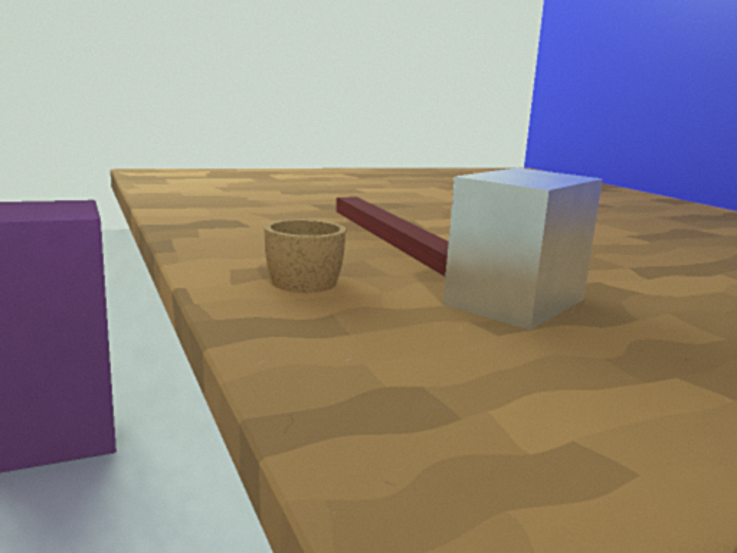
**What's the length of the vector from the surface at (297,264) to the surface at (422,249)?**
about 13.7 cm

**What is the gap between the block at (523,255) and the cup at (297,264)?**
about 7.4 cm

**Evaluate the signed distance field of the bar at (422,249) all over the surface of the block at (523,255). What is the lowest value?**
about 1.2 cm

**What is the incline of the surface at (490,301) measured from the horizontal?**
about 90 degrees

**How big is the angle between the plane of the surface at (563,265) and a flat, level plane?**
about 90 degrees

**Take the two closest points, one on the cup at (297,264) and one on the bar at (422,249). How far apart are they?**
about 8.3 cm

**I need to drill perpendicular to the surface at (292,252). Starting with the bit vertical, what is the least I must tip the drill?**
about 87 degrees

